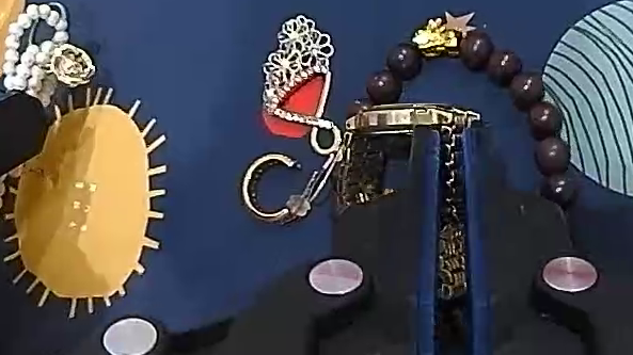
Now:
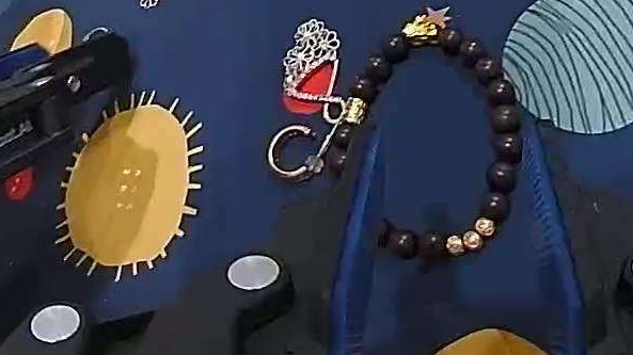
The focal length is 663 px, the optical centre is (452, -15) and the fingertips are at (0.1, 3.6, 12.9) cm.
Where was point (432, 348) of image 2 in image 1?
out of view
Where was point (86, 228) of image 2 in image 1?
[37, 249]
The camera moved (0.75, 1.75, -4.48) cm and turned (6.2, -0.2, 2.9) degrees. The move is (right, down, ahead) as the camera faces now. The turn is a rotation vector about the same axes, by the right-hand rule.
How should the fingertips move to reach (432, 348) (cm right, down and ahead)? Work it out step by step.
Same point in image 1: out of view, so can't triangulate
Depth by eye ≈ 15.0 cm
Right of the camera ≈ -0.5 cm
Down from the camera ≈ 9.2 cm
From the fingertips = (right, down, depth) − fingertips = (-0.5, 9.2, 15.0) − (0.1, 3.6, 12.9) = (-0.6, 5.6, 2.1) cm
Is that point where the fingertips would close? no
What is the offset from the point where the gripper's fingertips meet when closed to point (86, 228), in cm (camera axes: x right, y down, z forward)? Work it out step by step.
Same point in image 1: (37, 249)
Lens distortion: too large to triangulate
Depth by eye ≈ 19.7 cm
Right of the camera ≈ -12.9 cm
Down from the camera ≈ 8.6 cm
From the fingertips = (right, down, depth) − fingertips = (-12.9, 8.6, 19.7) − (0.1, 3.6, 12.9) = (-13.0, 5.0, 6.8) cm
Is that point where the fingertips would close? no
